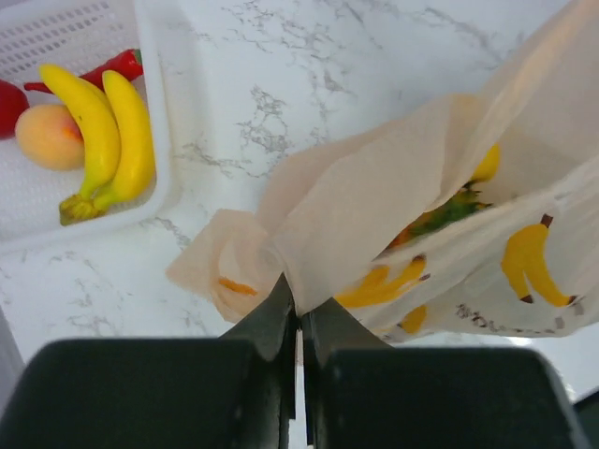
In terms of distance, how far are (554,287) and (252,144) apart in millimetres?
349

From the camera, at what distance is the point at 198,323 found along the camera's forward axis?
0.433 m

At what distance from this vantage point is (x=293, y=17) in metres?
0.461

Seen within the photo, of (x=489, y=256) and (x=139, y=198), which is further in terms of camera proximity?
(x=139, y=198)

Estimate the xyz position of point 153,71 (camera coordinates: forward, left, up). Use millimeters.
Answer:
(363, 151, 154)

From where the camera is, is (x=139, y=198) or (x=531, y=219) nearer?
(x=531, y=219)

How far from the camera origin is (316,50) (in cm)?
45.1

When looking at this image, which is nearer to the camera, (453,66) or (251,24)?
(453,66)

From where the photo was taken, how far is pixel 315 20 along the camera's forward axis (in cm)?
45.6

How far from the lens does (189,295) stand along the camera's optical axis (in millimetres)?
438

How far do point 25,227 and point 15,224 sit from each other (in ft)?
0.055

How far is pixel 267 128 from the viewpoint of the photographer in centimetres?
44.9

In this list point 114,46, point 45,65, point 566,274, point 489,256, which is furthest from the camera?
point 114,46

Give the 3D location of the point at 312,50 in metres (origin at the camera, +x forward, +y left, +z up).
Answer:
(0.452, -0.009, 0.218)

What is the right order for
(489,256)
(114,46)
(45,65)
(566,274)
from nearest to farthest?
(566,274)
(489,256)
(45,65)
(114,46)

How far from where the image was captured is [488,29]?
422 millimetres

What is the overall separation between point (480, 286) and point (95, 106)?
1.375ft

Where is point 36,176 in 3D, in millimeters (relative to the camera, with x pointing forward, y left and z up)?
(484, 357, 66)

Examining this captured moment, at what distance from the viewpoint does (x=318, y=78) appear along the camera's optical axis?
0.446 metres

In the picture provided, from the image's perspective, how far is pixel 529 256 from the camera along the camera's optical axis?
19.9cm

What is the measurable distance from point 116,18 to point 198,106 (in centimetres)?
12.7

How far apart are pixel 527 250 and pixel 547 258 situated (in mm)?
10

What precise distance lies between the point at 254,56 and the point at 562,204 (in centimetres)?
39.7
